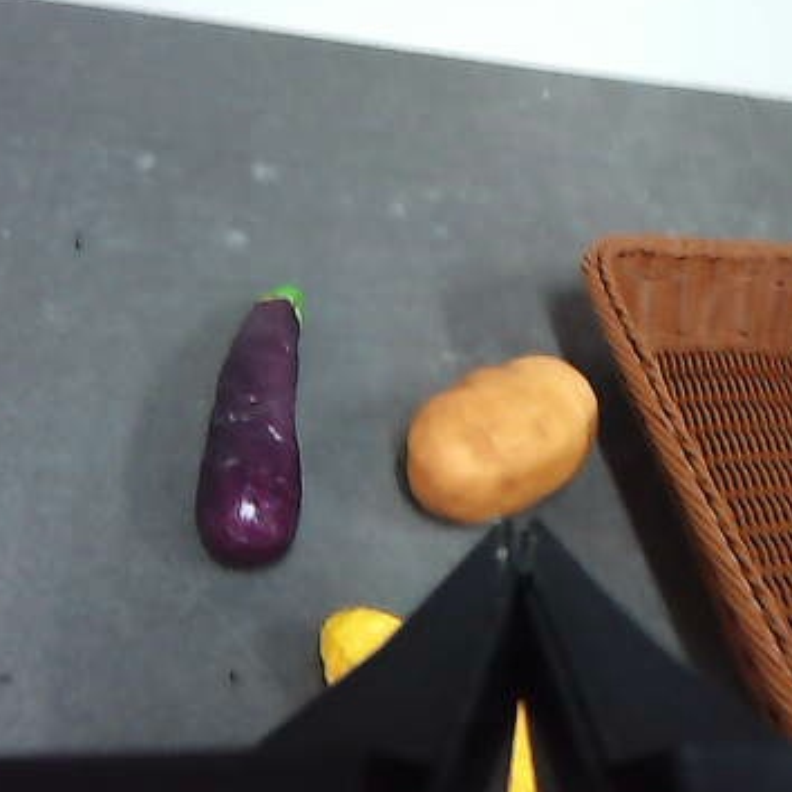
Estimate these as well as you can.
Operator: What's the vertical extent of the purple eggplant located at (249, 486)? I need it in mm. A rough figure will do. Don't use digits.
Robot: Forty millimetres
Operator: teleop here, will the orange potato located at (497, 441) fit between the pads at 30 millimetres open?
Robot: Nope
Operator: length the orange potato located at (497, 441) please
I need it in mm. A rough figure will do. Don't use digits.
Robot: Eighty-eight millimetres
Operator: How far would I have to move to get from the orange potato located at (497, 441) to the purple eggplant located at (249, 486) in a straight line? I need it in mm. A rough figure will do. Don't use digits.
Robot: Ninety-seven millimetres
